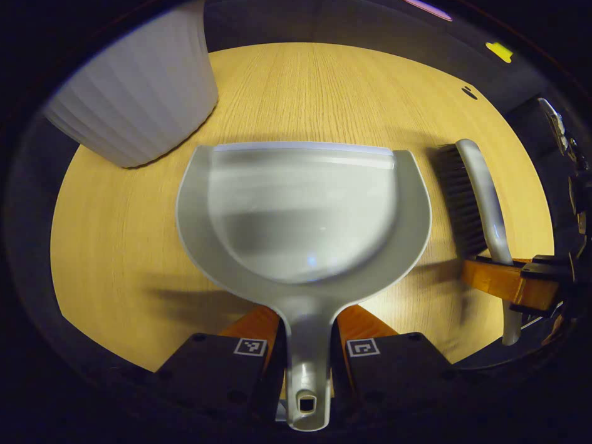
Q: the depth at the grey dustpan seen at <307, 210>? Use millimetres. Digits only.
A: 151
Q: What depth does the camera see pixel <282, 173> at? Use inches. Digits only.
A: 6.1
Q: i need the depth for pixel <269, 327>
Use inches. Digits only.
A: 3.6
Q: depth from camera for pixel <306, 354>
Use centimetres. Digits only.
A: 9.1
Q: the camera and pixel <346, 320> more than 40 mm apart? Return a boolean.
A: true
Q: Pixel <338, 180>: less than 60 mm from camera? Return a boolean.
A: false
